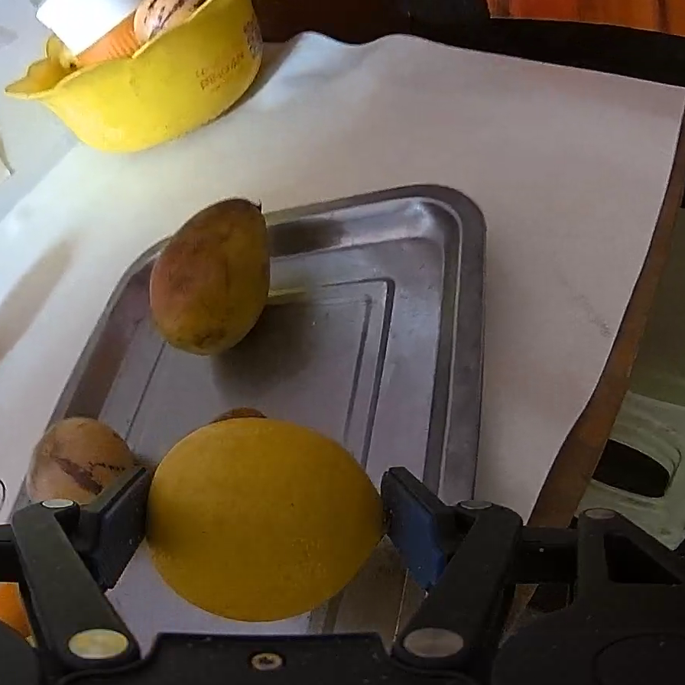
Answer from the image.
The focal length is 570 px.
> quick one: in the image, would the oblong yellow fruit at pixel [262, 517] go down or up to get to the yellow bowl at pixel [122, 106]?
up
> Using the metal tray at pixel [365, 348] as the baseline, is the yellow bowl at pixel [122, 106] closer to the camera or farther from it?
farther
> Judging by the image, which way, down or up, should the metal tray at pixel [365, 348] go to reach the yellow bowl at pixel [122, 106]?
up
